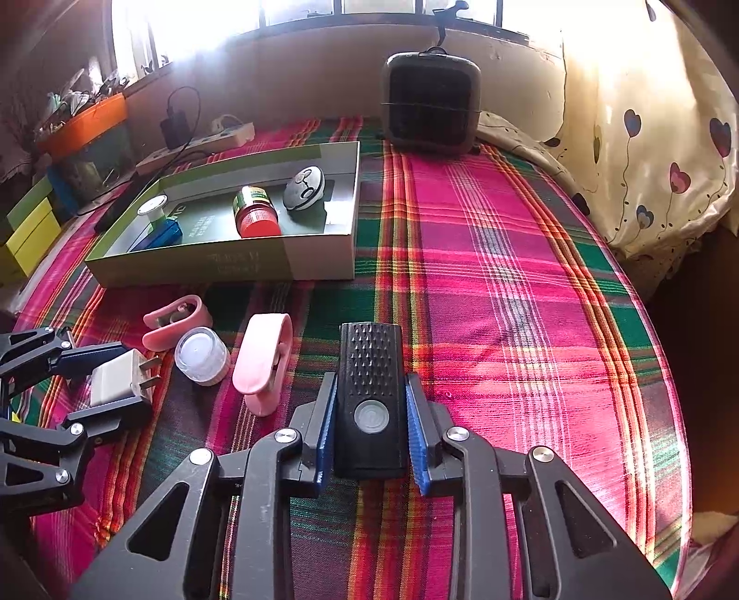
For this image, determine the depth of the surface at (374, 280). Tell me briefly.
17.1 centimeters, roughly.

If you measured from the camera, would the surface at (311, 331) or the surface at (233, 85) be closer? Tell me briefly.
The surface at (311, 331) is nearer.

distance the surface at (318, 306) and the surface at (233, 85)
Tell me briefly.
Around 53.4 centimeters, point to point.

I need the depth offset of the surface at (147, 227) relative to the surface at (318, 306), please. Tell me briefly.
The surface at (147, 227) sits 7.4 centimeters further back.

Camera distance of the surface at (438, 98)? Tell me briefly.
Maybe 25.0 centimeters.

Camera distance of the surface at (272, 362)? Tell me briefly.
11.4 centimeters, roughly.

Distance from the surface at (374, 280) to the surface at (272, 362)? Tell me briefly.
Just about 8.3 centimeters.

